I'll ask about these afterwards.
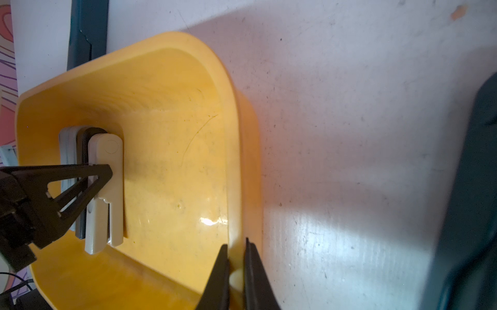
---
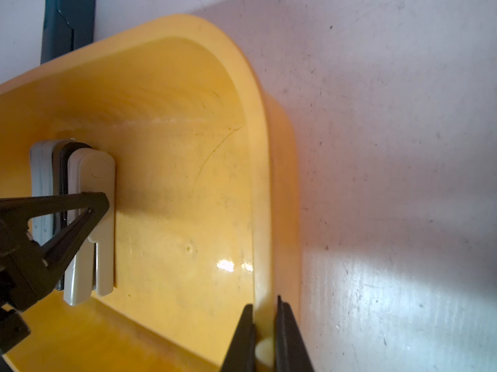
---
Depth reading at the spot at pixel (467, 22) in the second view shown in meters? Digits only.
0.10
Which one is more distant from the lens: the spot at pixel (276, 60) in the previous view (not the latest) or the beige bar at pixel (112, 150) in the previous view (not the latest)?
beige bar at pixel (112, 150) in the previous view (not the latest)
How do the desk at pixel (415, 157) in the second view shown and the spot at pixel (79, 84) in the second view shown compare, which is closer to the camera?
desk at pixel (415, 157) in the second view shown
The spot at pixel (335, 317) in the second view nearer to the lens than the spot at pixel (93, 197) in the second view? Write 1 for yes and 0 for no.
1
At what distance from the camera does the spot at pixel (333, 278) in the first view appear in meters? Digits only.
0.13
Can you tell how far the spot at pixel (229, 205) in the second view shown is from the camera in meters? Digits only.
0.17
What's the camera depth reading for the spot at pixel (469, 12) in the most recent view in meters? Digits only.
0.10
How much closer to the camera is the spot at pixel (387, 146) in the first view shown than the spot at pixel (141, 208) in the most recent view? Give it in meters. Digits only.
0.11
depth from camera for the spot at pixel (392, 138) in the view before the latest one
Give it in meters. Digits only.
0.11
